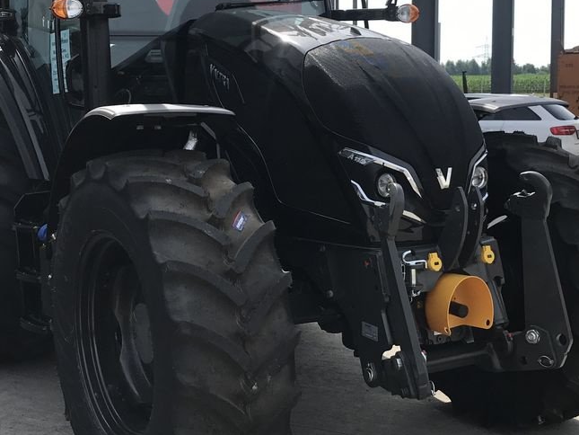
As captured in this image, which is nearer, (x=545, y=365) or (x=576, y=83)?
(x=545, y=365)

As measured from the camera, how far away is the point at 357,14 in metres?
4.68

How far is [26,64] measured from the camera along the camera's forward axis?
16.1ft

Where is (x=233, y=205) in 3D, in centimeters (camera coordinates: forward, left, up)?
(320, 19, 4)

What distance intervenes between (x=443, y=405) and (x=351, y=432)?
0.57m

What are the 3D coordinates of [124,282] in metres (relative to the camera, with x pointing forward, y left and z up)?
(3.77, 0.65, -0.25)

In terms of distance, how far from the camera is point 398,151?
3.47 metres

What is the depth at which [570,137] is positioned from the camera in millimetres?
13256

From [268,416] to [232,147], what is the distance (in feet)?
4.01

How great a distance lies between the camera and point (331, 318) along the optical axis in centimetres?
369

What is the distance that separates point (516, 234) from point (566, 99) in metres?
23.3

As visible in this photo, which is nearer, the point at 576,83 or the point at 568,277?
the point at 568,277

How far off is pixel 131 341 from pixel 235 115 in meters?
0.99

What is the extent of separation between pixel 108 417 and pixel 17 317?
1.56 m

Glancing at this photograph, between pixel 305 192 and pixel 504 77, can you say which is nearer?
pixel 305 192

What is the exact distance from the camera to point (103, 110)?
343 cm

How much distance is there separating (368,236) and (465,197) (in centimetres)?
38

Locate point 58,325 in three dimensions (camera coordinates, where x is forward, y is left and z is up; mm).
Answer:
(3816, 917, -429)

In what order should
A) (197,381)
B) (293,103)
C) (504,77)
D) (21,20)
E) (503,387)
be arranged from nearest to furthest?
(197,381) < (293,103) < (503,387) < (21,20) < (504,77)

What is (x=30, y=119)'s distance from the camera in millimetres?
4803

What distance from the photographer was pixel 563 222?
13.1ft

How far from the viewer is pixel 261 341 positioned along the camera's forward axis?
3.04 meters

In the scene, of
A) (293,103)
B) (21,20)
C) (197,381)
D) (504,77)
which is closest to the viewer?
(197,381)
